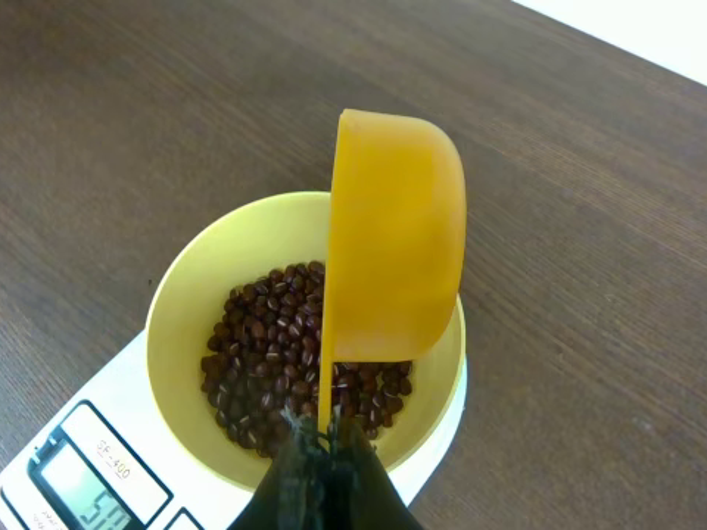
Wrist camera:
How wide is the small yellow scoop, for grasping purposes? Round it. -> About 3 centimetres
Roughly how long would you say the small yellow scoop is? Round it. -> About 6 centimetres
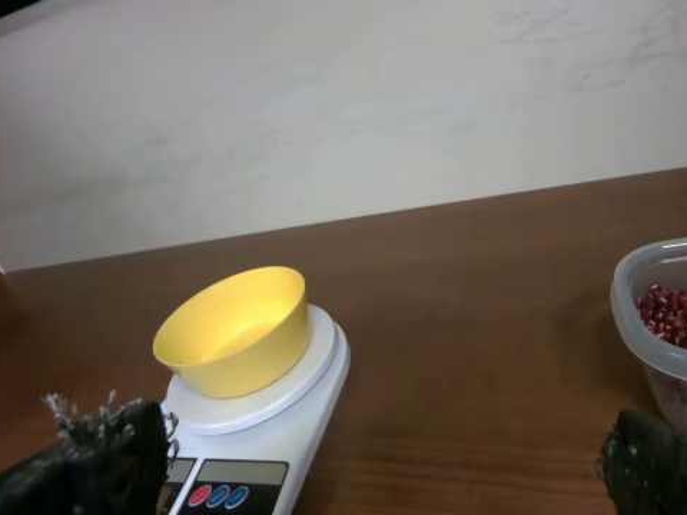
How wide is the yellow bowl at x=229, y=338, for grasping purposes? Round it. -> About 10 centimetres
